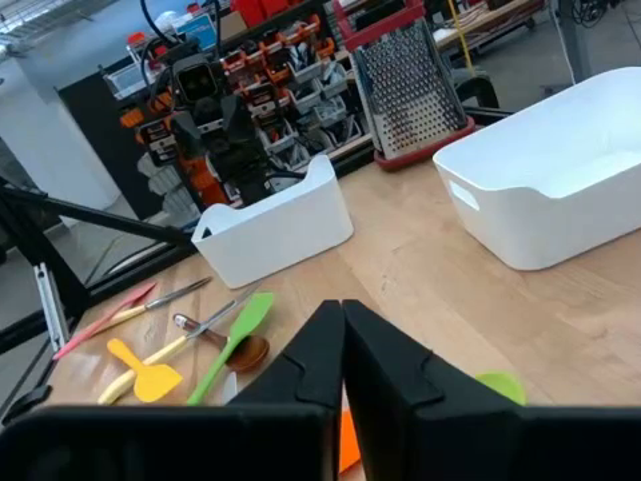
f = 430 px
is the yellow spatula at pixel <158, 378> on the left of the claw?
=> Yes
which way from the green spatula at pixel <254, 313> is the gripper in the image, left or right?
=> right
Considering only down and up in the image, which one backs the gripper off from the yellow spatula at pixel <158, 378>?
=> up
